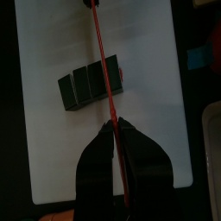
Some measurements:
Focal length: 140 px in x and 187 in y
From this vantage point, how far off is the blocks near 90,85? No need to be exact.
Roughly 19 centimetres
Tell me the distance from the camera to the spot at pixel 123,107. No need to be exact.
Roughly 22 centimetres
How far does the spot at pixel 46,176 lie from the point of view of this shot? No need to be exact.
Roughly 23 centimetres
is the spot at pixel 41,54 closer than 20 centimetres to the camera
No
